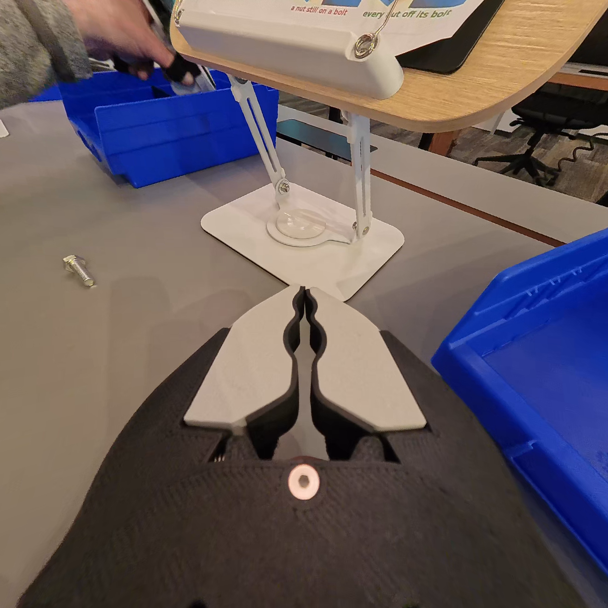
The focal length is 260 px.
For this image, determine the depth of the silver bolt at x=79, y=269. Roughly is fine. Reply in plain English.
254mm or so.
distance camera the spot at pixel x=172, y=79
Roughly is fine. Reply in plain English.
Depth: 400mm.
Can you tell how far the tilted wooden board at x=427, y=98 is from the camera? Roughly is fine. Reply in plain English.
Its depth is about 129mm.
